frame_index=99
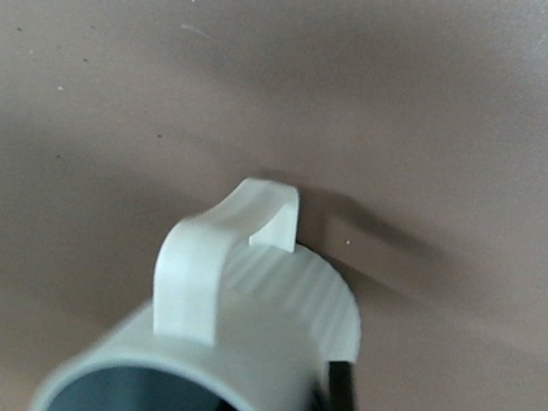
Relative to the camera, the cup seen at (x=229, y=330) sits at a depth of 5.7in.
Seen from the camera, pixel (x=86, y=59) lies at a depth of 8.8in.
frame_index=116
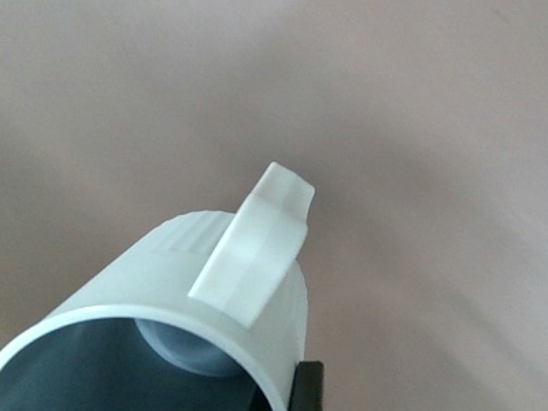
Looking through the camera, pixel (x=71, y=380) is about 6.8in away.
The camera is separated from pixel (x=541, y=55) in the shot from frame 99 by 6.5in.
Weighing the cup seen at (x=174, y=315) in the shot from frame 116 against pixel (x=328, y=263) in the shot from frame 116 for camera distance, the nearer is the cup seen at (x=174, y=315) in the shot from frame 116.
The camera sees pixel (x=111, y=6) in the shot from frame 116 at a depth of 14.5in.
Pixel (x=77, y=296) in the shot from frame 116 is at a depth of 5.5in.
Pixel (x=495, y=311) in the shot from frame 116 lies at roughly 11.1in from the camera.
